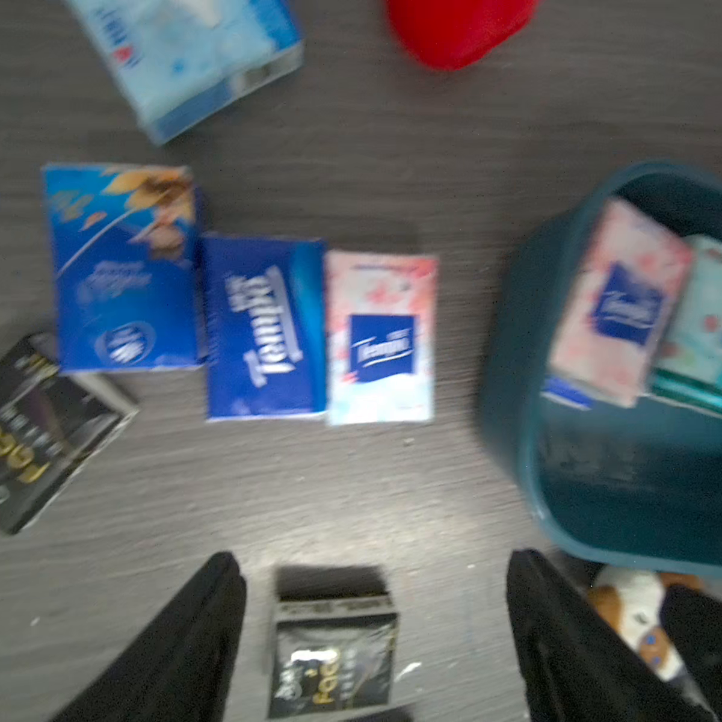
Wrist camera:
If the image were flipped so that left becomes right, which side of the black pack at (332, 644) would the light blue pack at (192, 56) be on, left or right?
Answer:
Right.
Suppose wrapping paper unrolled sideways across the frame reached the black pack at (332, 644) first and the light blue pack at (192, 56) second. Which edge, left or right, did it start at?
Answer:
Right.
